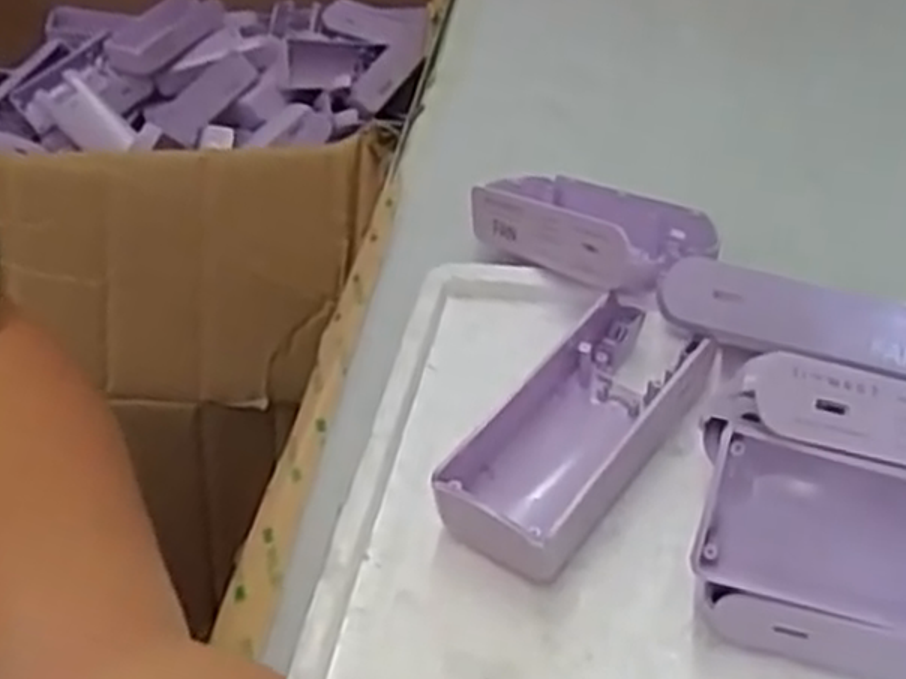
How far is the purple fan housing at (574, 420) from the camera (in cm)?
35.8
